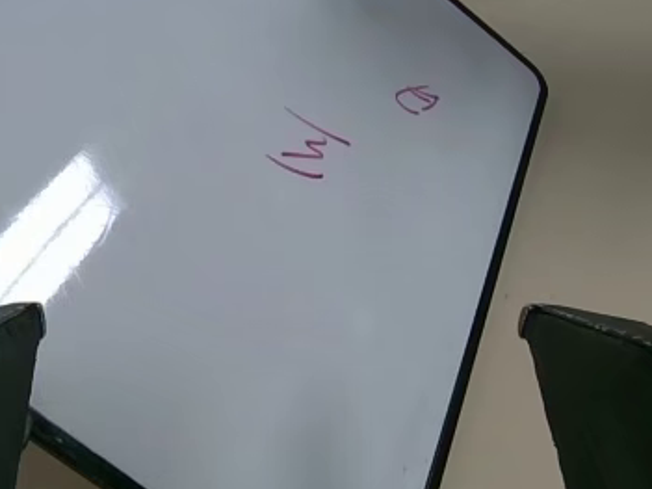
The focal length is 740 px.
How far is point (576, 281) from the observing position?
275 mm

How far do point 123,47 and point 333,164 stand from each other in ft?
0.263

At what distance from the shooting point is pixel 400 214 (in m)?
0.262

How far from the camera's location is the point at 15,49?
0.200 metres

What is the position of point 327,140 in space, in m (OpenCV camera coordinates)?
(0.000, -0.036, 0.259)

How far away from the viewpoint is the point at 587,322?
0.308 ft

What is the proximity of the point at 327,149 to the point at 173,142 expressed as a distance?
0.196 feet

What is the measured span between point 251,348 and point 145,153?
6.5 centimetres

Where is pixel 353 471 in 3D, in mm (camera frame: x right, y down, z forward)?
(7, 62, 200)

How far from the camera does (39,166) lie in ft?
0.618

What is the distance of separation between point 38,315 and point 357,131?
184mm

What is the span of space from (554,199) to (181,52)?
164mm

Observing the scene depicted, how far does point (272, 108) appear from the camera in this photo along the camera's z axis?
25.1 cm

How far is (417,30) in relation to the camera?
31.8cm

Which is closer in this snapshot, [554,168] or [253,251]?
[253,251]

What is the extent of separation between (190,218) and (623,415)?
149 millimetres

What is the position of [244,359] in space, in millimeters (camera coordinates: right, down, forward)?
(-23, 32, 198)

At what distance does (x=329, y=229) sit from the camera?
24.0 centimetres

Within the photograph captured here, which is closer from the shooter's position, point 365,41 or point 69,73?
point 69,73

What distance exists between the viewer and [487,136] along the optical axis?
31.0 centimetres

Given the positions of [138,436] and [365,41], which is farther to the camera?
[365,41]
